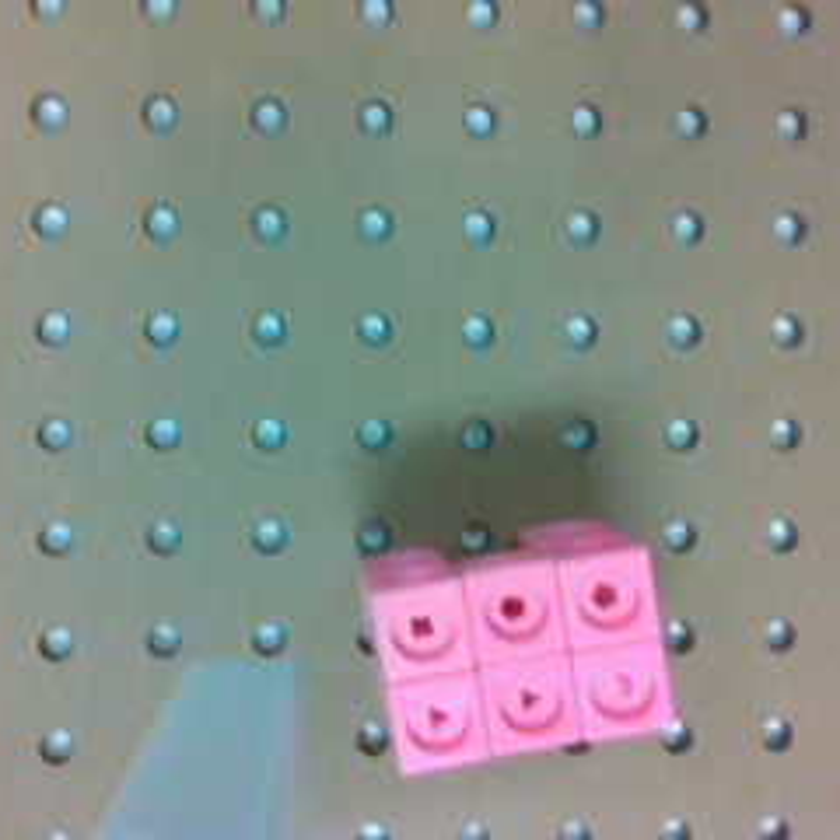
<question>teleop here, will the pink block near (530, 705) fit between the pads at 1.7 in open?</question>
<answer>yep</answer>
<question>What distance separates the pink block near (530, 705) from the camera? (in inches)</question>
<answer>9 in</answer>
